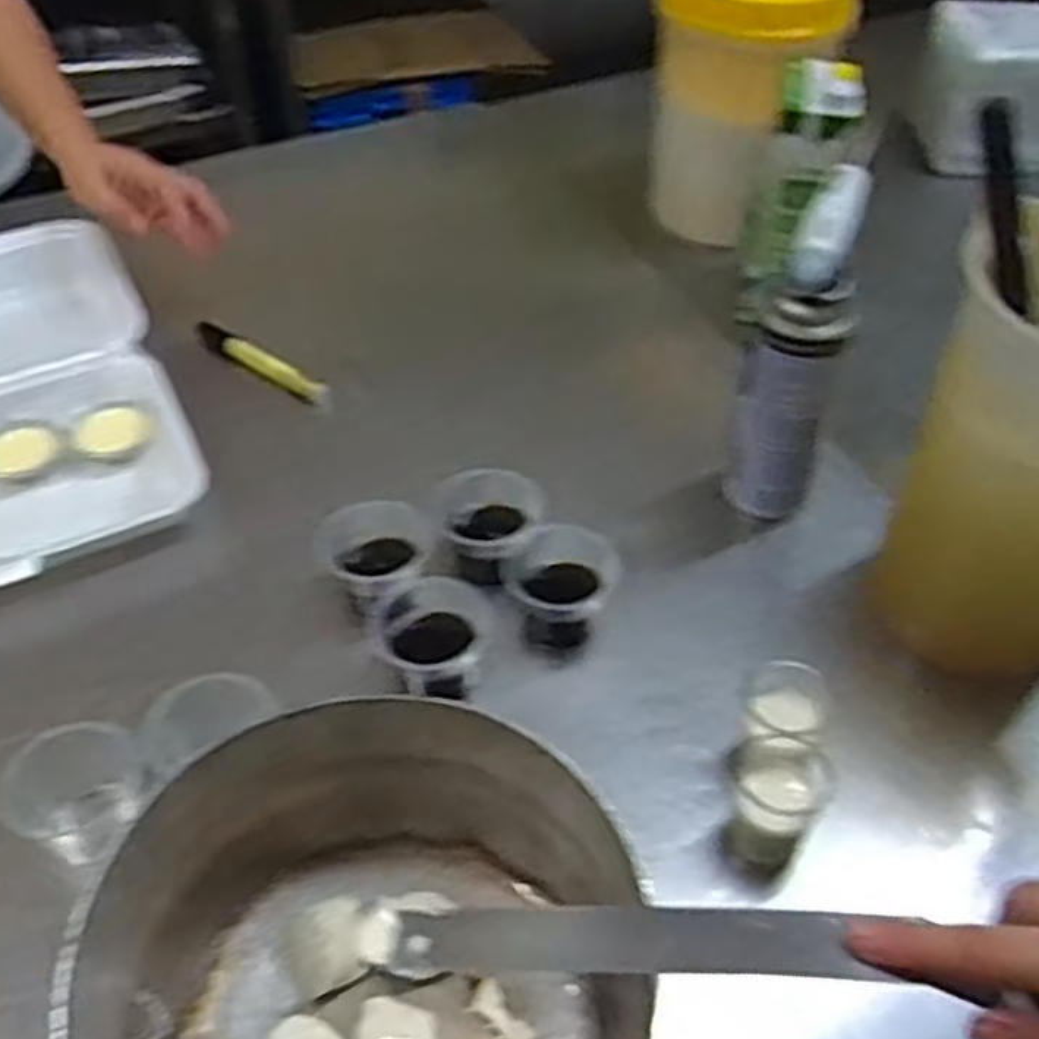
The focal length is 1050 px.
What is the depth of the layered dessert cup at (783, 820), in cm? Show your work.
Edges: (774, 737), (774, 883)
Real size ~ 8.1 cm
Apparent size = 883 - 737 = 146 px
Depth = focal length * real size / apparent size = 1050 * 8.1 / 146 = 58.3 cm
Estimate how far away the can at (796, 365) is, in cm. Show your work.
Edges: (849, 163), (747, 519)
Real size ~ 24.8 cm
Apparent size = sqrt((849 - 747)**2 + (519 - 163)**2) = 370 px
Depth = focal length * real size / apparent size = 1050 * 24.8 / 370 = 70.4 cm
